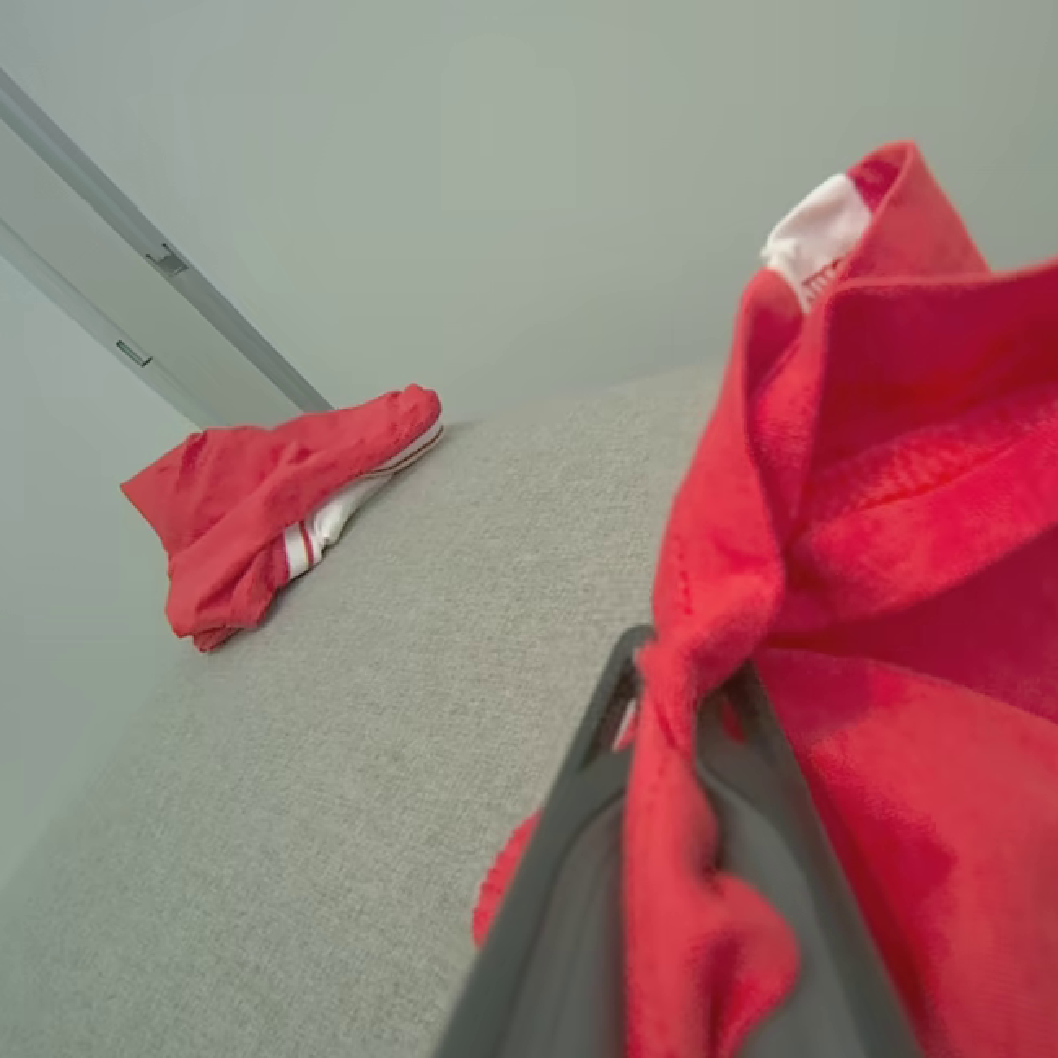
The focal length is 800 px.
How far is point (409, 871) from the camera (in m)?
0.266
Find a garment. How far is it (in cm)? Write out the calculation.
Position in the image: (248, 498)
Opposite edges: (168, 569), (422, 388)
Size in pixels = √((422 - 168)² + (569 - 388)²) = 312 px
Physical size ≈ 19.2 cm
Distance = focal length · physical size / size in pixels = 800 · 19.2 / 312 = 49.2 cm
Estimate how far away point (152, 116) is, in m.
0.785
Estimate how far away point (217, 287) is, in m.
0.967
